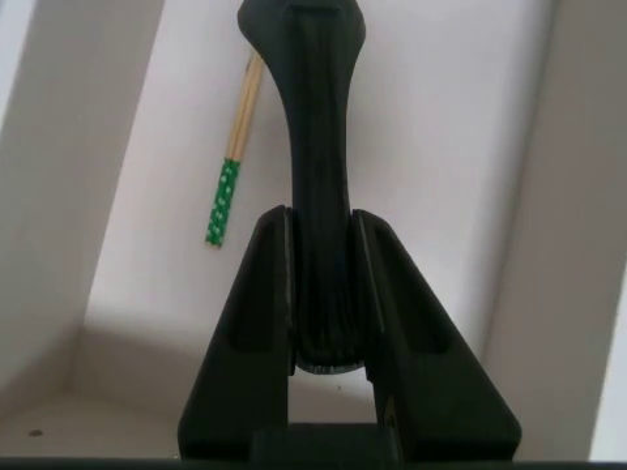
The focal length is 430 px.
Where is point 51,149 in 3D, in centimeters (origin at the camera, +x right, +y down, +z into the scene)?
(-16.7, -5.5, 26.2)

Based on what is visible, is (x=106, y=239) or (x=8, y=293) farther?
(x=106, y=239)

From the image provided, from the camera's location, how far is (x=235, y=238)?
35.8 cm

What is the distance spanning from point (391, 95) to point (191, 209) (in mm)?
196

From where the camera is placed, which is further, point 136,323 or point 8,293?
point 136,323

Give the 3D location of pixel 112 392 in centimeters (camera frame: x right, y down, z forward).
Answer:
(-17.2, 13.5, 35.4)

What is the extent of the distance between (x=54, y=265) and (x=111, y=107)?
0.415ft

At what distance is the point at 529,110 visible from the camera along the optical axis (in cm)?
36.2

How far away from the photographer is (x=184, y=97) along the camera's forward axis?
360 mm

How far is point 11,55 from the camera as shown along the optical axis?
219 millimetres

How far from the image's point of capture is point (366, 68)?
365 mm

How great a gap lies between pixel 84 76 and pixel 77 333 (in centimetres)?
20.8

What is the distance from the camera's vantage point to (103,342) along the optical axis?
1.163 feet

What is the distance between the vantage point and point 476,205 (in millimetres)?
366

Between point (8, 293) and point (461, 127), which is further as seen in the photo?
point (461, 127)

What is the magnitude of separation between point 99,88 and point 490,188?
0.318 metres

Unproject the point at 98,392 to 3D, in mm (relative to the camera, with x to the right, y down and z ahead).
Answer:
(-184, 135, 353)

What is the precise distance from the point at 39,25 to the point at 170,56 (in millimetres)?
139

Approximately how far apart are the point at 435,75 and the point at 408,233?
13.5 cm

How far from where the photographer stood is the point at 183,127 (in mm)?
360

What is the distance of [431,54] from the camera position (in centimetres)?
35.8
